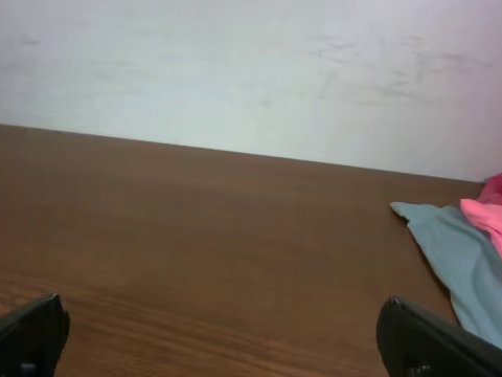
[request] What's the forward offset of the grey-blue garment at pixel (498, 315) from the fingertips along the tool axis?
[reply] 16.1 centimetres
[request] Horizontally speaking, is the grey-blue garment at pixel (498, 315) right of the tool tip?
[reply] yep
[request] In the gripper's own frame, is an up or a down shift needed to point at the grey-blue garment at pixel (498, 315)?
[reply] down
